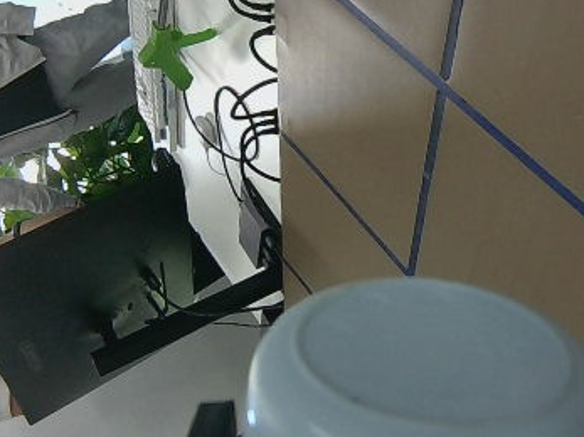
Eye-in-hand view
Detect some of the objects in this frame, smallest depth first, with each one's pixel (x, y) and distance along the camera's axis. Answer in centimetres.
black cable: [260, 123], 97.2 cm
black power adapter: [260, 231], 122.8 cm

